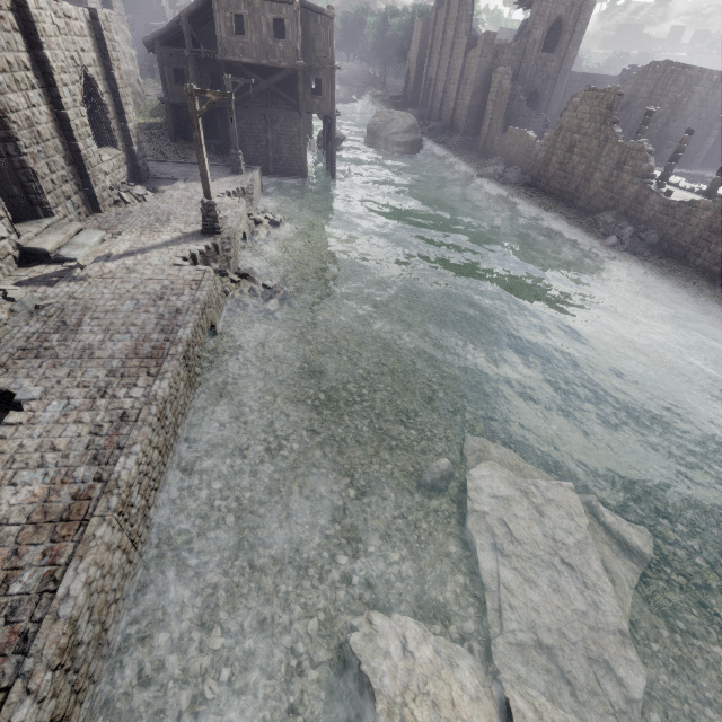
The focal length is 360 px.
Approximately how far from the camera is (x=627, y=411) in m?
12.0

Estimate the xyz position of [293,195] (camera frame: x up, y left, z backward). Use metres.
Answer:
(11.73, 4.76, -25.62)

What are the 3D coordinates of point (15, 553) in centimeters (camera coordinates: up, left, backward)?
(-277, 498, -520)

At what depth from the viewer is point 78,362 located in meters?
8.30

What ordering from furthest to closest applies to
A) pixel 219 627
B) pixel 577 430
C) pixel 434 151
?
1. pixel 434 151
2. pixel 577 430
3. pixel 219 627

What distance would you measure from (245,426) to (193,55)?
2648cm

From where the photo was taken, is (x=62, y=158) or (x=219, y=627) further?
(x=62, y=158)

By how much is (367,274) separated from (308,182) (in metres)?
15.9

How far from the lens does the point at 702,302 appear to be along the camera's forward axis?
17.2m

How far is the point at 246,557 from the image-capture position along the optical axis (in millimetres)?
7082

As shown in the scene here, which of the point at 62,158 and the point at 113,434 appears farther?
the point at 62,158

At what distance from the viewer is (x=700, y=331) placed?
1566cm

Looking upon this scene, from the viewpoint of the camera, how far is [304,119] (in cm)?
2588

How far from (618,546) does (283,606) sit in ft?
24.3

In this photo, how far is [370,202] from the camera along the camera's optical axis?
88.9 ft

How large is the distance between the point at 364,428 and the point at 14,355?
8503 millimetres

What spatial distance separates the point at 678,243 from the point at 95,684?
93.6 feet

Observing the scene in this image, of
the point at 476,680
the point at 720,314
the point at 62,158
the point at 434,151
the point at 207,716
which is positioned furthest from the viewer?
the point at 434,151

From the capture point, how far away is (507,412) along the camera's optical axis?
37.4 ft

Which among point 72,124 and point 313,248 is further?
point 313,248

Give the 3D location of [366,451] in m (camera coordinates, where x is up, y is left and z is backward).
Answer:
(-2.39, -0.13, -9.50)

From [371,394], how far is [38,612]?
8.25 metres

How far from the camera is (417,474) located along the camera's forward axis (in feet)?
30.1
